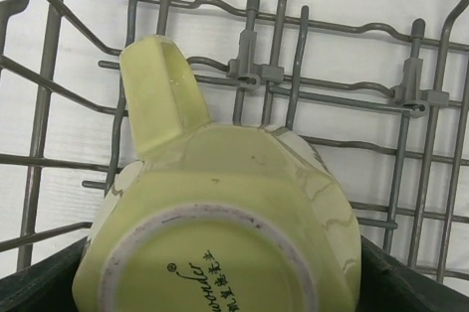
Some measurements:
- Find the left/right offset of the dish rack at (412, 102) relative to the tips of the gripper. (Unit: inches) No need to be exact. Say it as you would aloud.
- Right three inches.
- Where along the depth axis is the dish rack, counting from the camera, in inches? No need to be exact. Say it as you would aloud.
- Eight inches.
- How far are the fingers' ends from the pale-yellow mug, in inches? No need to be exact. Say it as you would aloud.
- Two inches.
